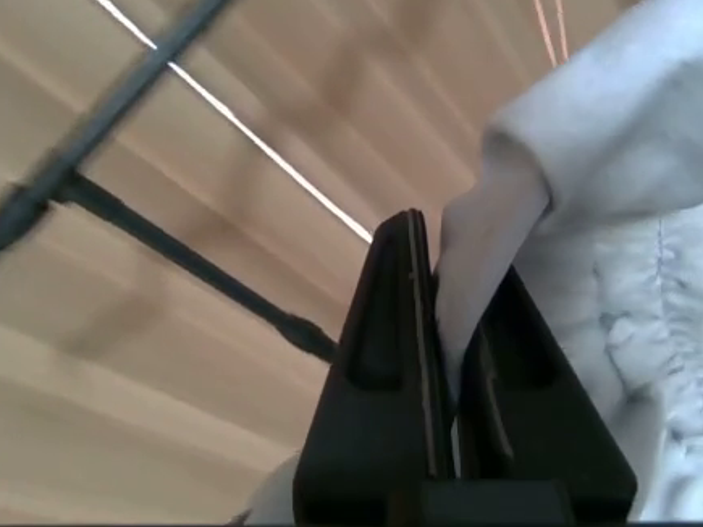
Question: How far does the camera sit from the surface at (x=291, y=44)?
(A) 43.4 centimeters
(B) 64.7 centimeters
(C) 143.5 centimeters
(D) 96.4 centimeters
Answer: B

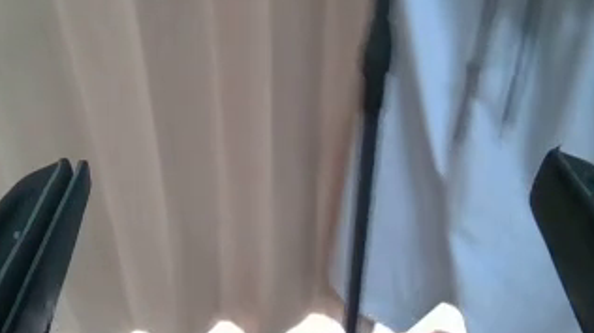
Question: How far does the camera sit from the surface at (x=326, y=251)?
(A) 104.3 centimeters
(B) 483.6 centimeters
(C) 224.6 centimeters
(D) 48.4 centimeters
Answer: A

